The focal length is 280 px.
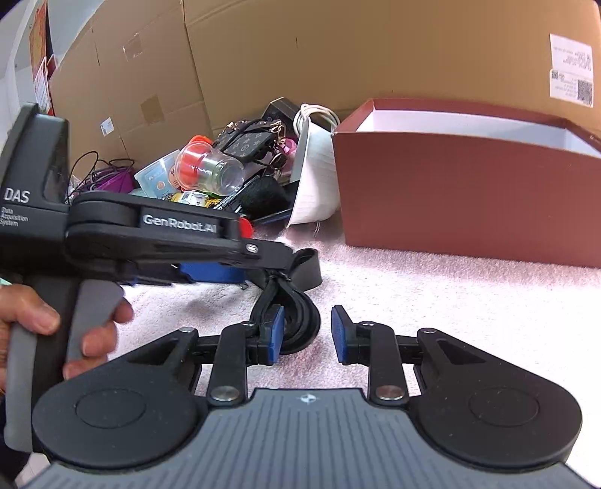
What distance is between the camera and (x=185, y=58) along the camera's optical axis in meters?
0.414

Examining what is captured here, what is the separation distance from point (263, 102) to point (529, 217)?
0.406 m

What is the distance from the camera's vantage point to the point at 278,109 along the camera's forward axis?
36.8 cm

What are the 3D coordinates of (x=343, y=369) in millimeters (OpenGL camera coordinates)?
(23, -78, -164)

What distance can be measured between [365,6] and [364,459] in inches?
16.62

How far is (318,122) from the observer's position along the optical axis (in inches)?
15.02

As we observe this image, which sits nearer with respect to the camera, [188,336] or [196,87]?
[188,336]

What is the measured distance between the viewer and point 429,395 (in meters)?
0.053

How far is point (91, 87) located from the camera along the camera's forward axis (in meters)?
0.542

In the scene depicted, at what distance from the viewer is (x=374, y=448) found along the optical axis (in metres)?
0.041

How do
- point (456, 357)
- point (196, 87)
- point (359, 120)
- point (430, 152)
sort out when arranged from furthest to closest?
point (196, 87)
point (359, 120)
point (430, 152)
point (456, 357)

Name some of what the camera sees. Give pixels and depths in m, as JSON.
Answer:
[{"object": "red-brown box", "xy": [466, 196], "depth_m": 0.190}, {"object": "patterned purse", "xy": [244, 145], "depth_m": 0.339}]

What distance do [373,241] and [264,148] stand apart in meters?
0.176

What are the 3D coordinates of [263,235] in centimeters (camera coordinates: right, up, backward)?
(-4.9, 1.0, -31.1)

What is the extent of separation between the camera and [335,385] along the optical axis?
155mm

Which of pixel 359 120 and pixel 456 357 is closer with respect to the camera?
pixel 456 357

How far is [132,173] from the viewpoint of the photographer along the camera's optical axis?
0.663 metres

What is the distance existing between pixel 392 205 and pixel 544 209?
0.133 meters
